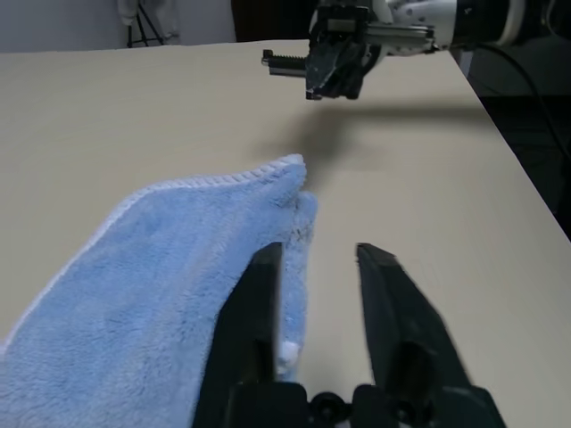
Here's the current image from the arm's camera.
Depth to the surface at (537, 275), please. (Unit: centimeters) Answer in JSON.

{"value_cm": 19.8}

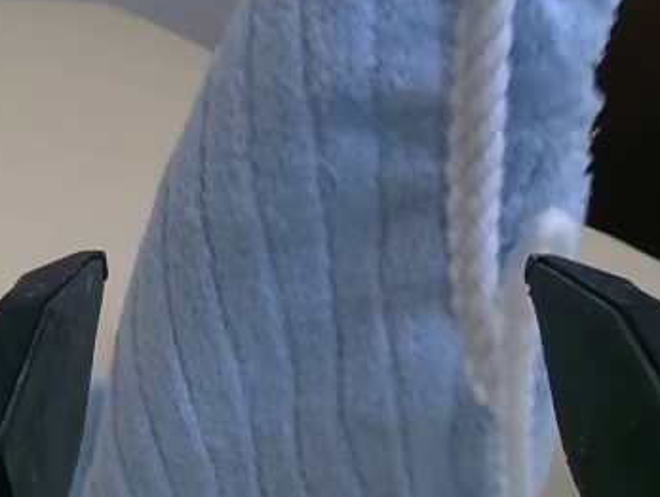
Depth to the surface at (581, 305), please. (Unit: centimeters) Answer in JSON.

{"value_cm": 10.8}

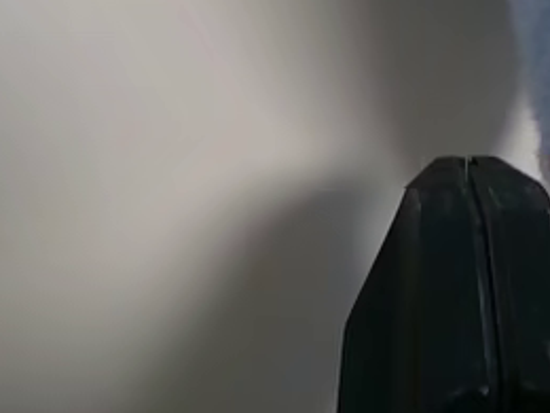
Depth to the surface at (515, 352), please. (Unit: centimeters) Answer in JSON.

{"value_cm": 7.9}

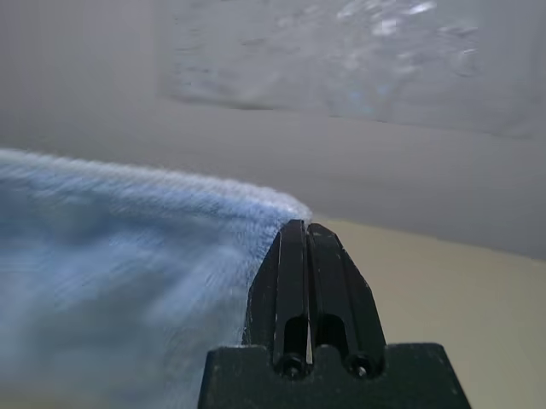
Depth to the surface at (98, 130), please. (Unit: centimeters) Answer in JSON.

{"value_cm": 128.2}

